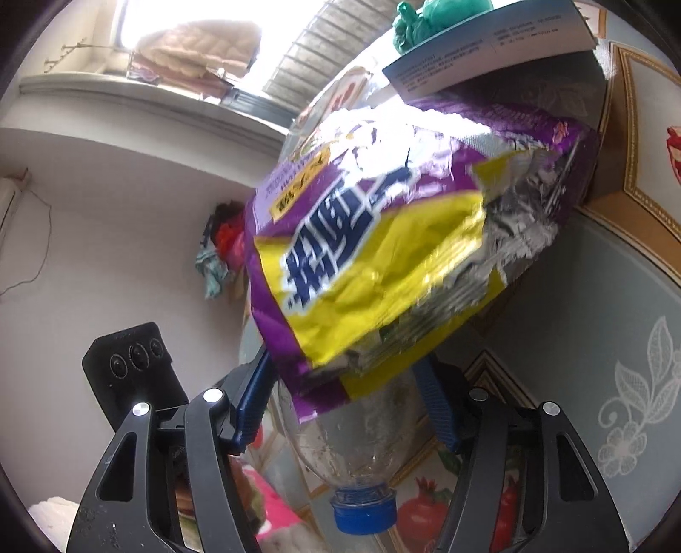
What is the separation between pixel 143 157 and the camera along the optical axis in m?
0.833

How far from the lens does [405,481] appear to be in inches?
4.58

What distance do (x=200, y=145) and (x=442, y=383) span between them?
4.548ft

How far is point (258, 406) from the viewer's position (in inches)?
3.34

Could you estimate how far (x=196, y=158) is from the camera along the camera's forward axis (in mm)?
995

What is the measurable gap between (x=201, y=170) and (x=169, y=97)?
45.0 centimetres

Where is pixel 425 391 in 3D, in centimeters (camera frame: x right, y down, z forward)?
(3.0, 4.3, 9.3)

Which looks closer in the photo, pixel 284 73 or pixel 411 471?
pixel 411 471

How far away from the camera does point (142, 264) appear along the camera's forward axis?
3.914ft

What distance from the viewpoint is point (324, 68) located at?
5.483 feet

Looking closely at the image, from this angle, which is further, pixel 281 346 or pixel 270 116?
pixel 270 116

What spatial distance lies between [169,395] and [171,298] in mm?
1448

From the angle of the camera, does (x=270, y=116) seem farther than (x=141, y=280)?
Yes

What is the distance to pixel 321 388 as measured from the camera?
3.33 inches

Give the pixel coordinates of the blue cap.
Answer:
[363, 508]

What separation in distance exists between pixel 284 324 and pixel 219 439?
47mm

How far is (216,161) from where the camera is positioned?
3.461 feet

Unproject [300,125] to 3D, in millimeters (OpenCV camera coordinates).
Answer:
(-104, -337, 494)
